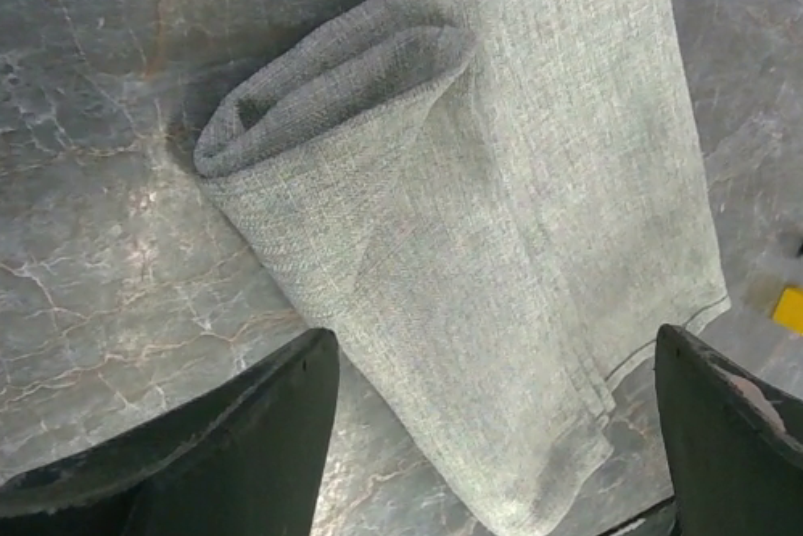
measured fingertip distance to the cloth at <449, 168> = 3.5 inches
